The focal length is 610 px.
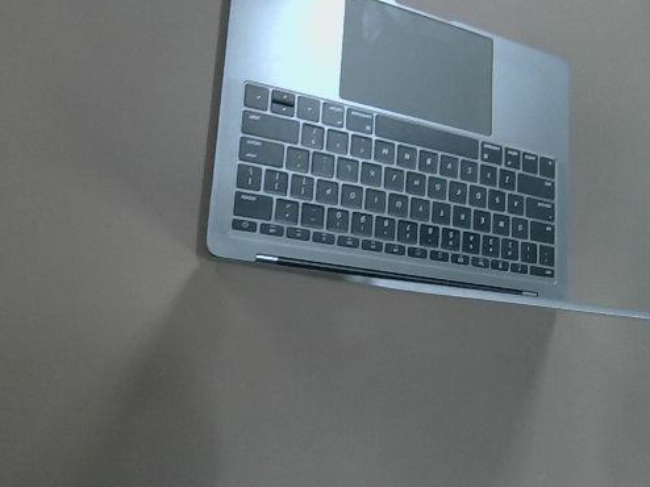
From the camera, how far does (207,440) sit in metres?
0.37

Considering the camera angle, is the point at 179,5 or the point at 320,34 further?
the point at 320,34

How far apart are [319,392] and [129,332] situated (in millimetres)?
132

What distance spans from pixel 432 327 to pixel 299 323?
0.11 m

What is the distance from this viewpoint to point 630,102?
1.936 feet

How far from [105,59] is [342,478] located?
12.31 inches

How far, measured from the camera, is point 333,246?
423 mm

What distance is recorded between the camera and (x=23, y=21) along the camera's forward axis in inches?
14.33

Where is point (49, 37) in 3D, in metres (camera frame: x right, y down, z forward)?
(-0.167, -0.125, 0.369)

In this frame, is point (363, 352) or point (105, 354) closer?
point (105, 354)

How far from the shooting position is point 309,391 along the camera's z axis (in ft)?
1.34

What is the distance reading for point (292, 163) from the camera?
418mm

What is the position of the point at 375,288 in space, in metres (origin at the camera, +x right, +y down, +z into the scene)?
(0.036, 0.033, 0.442)

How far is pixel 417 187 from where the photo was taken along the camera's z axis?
45.9cm

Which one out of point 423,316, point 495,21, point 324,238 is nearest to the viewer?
point 324,238

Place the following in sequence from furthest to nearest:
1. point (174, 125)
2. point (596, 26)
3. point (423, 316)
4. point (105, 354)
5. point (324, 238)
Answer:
point (596, 26), point (423, 316), point (324, 238), point (174, 125), point (105, 354)

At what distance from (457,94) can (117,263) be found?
0.29 metres

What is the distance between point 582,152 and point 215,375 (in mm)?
379

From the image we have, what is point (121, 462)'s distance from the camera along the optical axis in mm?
351

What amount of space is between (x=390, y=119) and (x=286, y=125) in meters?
0.09

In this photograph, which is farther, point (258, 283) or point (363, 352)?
point (363, 352)

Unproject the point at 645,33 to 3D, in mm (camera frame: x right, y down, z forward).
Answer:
(313, -205, 613)

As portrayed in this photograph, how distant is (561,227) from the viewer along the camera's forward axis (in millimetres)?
518
